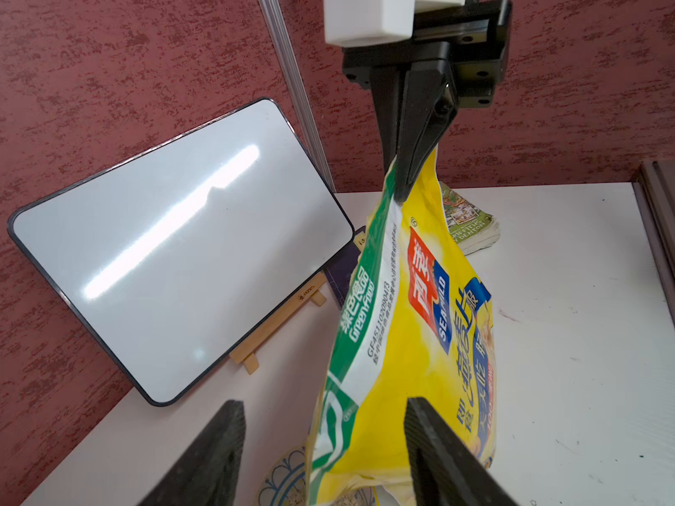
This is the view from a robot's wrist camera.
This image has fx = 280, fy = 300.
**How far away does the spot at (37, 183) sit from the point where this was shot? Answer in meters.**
0.388 meters

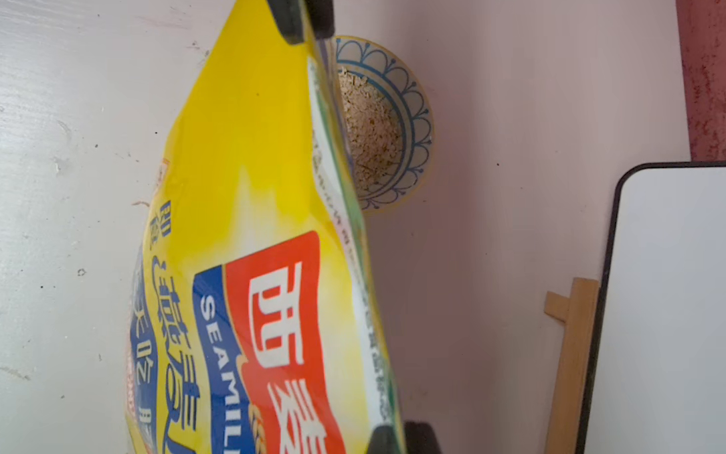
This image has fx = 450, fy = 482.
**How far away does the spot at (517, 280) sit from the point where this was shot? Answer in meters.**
0.401 meters

